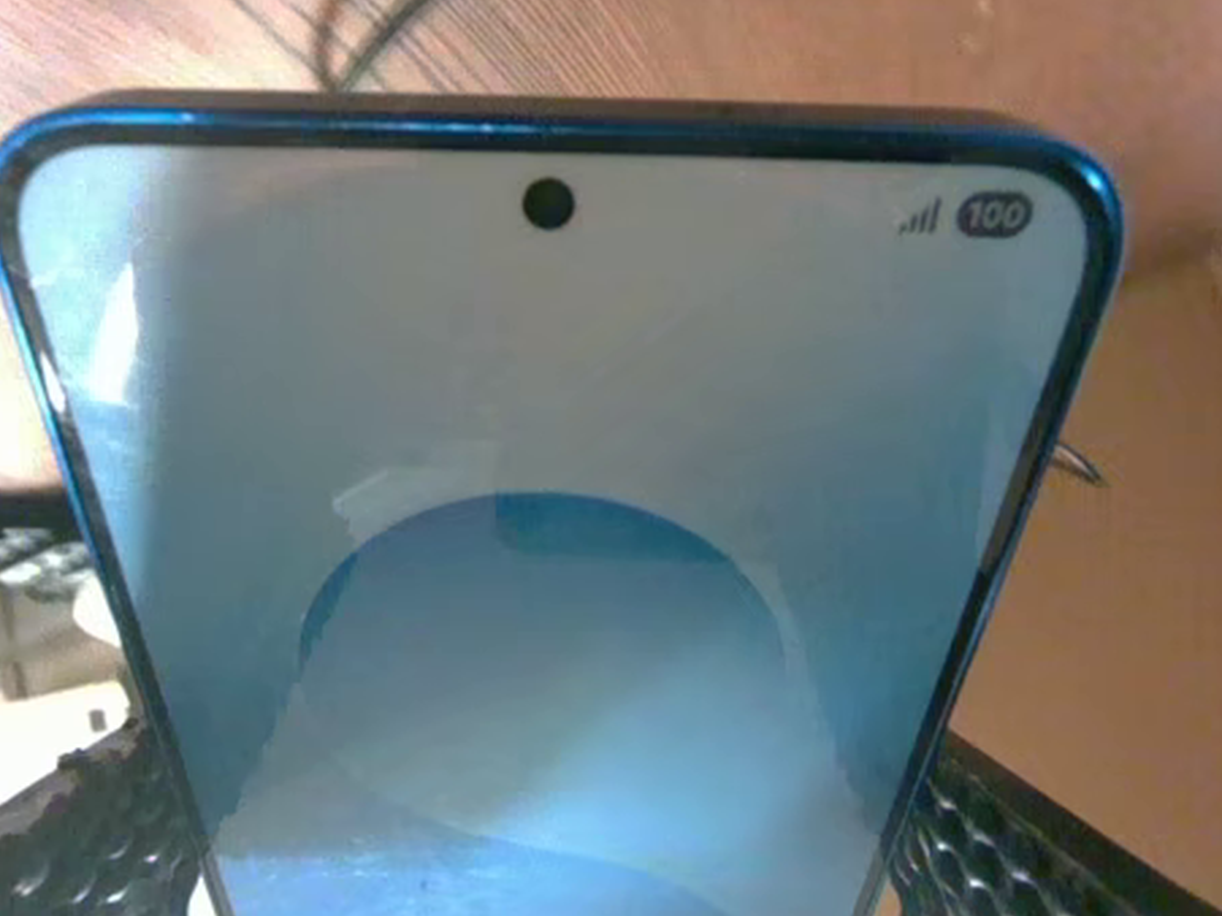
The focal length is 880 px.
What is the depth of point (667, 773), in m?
0.089
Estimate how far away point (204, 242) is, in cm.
6.0
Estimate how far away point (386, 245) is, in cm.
6.0
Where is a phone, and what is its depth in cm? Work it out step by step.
Position in the image: (556, 391)
Opposite edges: (80, 514), (1018, 528)
Apparent size = sqrt((1018 - 80)**2 + (528 - 514)**2) = 938 px
Actual size ~ 7.8 cm
Depth = focal length * actual size / apparent size = 880 * 7.8 / 938 = 7.3 cm
